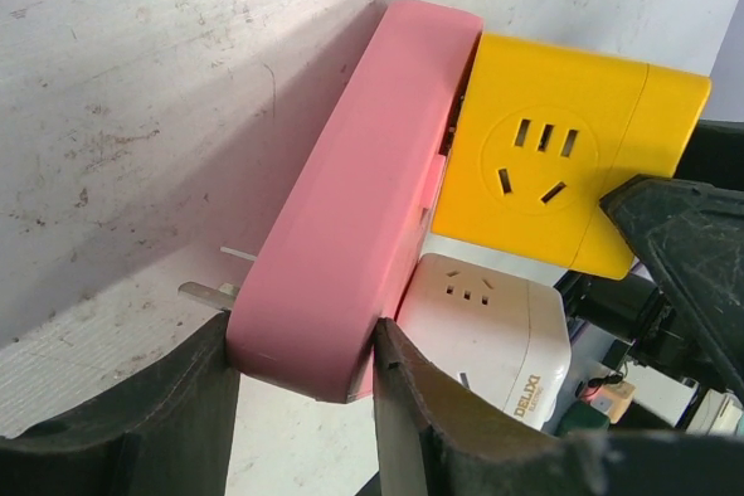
If the camera turned toward the white cube plug seen at (484, 324) and badly overshot, from which edge of the view would the white cube plug seen at (484, 324) leave, left or right?
left
If the arms must not cross, with one working from the image's left and the other from its right, which object goes to the right arm, the white cube plug seen at (484, 324) or the pink socket strip?
the white cube plug
To bring the yellow cube plug seen at (549, 157) and the gripper together by moving only the yellow cube plug seen at (549, 157), which way should it go in the camera view: right or left?
left
If y grows downward from the top of the photo, does the pink socket strip have a bigger y than the white cube plug seen at (484, 324)?
no
If this photo were printed on clear film and viewed from the back, would the yellow cube plug seen at (549, 157) be on the right or left of the pink socket strip?
left
